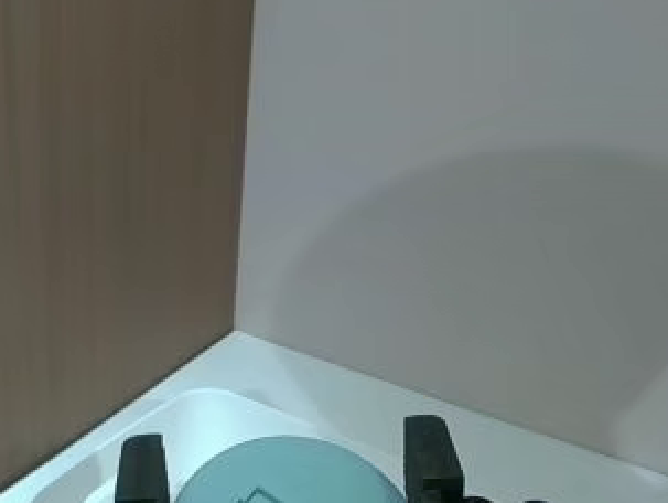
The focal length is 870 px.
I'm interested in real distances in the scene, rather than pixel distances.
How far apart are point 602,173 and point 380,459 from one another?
12.38 inches

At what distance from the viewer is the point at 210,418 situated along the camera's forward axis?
660 mm

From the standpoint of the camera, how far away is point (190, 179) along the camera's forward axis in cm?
82.0

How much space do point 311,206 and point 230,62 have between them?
0.549 feet

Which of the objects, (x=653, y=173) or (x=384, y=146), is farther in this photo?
(x=384, y=146)

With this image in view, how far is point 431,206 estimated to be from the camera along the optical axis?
83.5cm

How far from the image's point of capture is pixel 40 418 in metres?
0.717

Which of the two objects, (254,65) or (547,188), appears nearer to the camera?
(547,188)

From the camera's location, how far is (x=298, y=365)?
3.058 feet

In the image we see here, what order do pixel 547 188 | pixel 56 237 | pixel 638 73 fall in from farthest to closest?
1. pixel 547 188
2. pixel 638 73
3. pixel 56 237

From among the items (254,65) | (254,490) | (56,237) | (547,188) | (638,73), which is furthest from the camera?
(254,65)

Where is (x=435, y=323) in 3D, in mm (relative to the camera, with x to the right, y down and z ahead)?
(97, 69, 876)

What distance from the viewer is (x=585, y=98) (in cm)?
74.5

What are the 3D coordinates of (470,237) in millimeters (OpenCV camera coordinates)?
(126, -15, 830)

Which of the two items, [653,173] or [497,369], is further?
[497,369]

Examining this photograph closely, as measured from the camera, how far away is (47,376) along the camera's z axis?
0.711 metres

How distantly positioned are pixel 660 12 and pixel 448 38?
173 millimetres

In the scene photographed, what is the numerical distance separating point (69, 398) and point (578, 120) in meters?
0.498

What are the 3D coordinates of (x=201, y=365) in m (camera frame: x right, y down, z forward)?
(-0.139, 0.117, 0.907)

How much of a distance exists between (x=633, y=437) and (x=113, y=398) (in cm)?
47.9

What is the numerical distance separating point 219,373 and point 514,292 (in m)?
0.305

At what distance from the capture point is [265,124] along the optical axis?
87.7 centimetres

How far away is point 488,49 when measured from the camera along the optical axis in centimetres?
76.1
